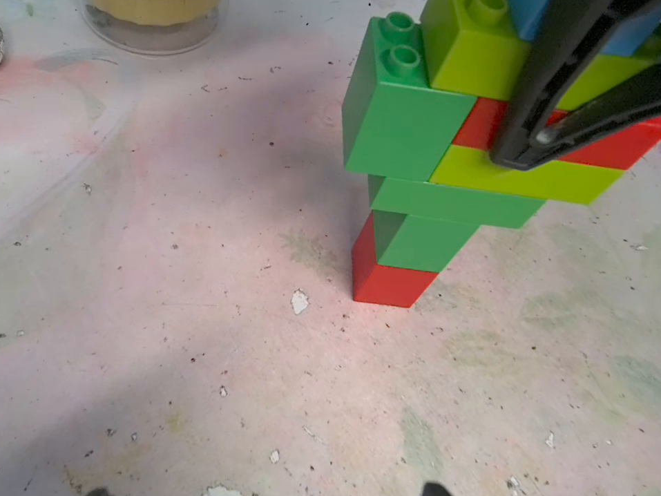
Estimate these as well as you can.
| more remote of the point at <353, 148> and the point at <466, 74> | the point at <353, 148> |
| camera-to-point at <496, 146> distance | 14 centimetres |
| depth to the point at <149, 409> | 21 centimetres |
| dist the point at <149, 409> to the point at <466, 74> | 18 centimetres |
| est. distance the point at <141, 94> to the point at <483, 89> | 24 centimetres |
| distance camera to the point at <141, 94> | 29 centimetres |
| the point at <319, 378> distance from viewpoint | 23 centimetres |
